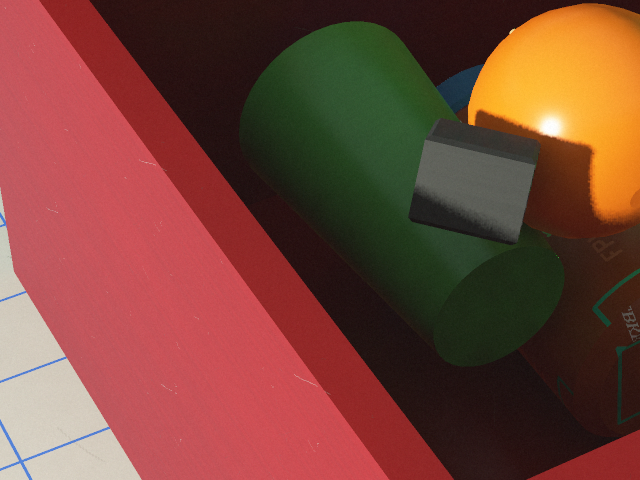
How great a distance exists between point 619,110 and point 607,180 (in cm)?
2.1

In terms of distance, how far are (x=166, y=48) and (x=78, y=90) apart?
0.123 meters

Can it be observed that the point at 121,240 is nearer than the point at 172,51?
Yes

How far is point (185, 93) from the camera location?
2.312 feet

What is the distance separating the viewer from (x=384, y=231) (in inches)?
24.30

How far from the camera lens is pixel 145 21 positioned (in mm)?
676

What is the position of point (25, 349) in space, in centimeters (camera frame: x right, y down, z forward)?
(-10.4, 3.9, 70.7)

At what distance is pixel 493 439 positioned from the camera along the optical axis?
671mm

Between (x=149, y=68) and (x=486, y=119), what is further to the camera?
(x=149, y=68)

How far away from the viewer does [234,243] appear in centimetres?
49.9

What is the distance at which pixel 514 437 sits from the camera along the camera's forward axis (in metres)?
0.671

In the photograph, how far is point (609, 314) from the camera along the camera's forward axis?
62.4 centimetres

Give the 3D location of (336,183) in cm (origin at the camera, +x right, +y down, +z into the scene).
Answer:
(0.5, -1.8, 63.3)

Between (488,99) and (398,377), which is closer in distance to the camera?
(488,99)

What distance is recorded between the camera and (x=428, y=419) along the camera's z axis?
677mm

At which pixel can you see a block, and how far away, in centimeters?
(474, 181), 55.1 centimeters

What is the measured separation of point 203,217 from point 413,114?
0.147m

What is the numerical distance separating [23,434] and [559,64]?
23.0 centimetres
